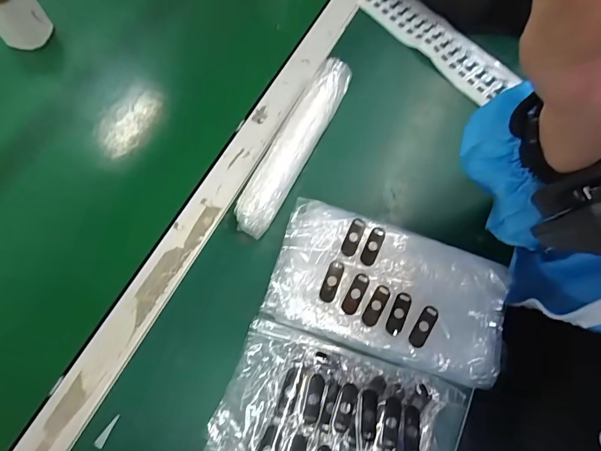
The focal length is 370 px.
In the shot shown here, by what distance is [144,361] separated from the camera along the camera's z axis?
1.131 feet

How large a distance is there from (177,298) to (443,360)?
257 mm

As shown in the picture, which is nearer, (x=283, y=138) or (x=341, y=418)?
(x=341, y=418)

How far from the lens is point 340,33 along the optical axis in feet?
1.668

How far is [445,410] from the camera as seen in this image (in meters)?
0.325

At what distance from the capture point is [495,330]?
0.335 m

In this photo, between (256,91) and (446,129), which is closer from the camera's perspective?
(446,129)

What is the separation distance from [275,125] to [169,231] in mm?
178

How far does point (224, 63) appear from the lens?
64.2cm

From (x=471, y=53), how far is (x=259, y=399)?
1.661 ft

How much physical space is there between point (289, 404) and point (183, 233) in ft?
0.649

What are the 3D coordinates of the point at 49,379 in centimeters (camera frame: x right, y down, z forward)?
(-30.0, 18.5, 43.9)

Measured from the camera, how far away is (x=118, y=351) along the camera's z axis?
341mm

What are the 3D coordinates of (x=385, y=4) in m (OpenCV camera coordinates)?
(0.123, -0.322, 0.533)

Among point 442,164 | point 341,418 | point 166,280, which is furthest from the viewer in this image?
point 442,164

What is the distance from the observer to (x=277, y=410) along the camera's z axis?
0.321 metres

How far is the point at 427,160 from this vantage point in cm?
46.1

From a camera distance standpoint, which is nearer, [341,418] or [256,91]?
[341,418]

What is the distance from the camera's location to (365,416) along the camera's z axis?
1.049 feet

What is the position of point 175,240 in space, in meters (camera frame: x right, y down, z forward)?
(-0.130, 0.016, 0.382)

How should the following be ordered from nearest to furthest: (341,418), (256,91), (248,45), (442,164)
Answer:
(341,418), (442,164), (248,45), (256,91)

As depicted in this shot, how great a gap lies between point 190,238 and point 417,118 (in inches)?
12.43

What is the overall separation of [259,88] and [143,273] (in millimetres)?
440
